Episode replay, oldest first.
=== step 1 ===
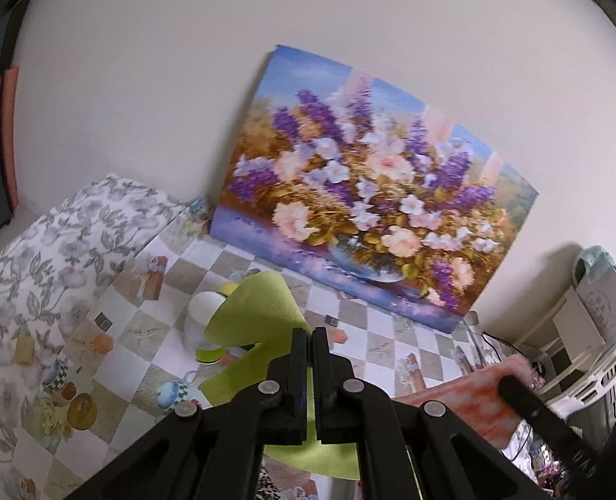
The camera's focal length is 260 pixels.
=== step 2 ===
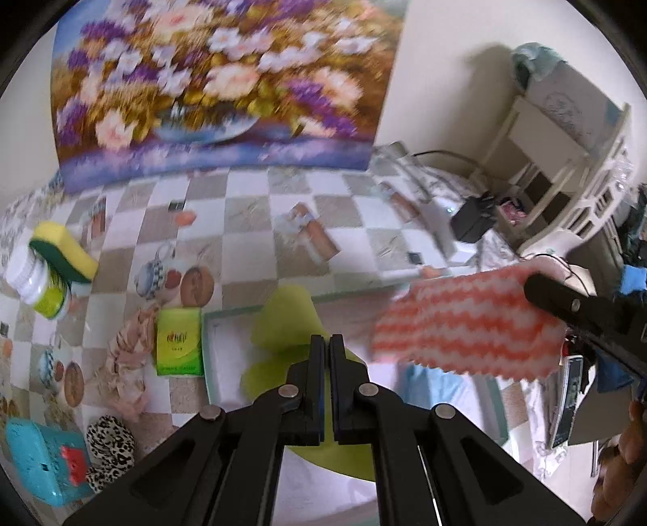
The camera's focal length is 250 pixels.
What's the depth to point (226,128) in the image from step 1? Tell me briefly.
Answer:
It's about 480 millimeters away.
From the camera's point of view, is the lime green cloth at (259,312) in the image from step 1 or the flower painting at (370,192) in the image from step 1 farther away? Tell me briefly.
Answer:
The flower painting lies farther out.
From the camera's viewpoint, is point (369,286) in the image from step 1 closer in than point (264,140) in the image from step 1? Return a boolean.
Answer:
false
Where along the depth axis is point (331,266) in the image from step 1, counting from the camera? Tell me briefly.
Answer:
The depth is 509 millimeters.
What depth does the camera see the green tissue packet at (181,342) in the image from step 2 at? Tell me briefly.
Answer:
Depth: 192 millimeters.
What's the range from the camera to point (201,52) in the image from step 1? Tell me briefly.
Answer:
It's about 390 millimeters away.
